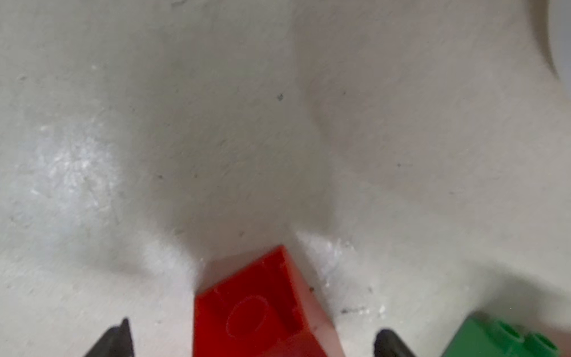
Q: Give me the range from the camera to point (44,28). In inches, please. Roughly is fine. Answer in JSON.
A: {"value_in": 3}
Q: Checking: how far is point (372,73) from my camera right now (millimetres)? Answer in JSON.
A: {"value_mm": 103}
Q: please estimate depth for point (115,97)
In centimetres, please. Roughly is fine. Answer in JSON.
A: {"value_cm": 9}
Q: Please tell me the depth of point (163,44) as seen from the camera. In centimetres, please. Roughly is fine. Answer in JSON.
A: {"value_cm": 9}
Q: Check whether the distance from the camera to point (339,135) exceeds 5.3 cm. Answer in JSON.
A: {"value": true}
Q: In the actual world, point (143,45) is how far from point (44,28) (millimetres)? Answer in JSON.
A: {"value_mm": 23}
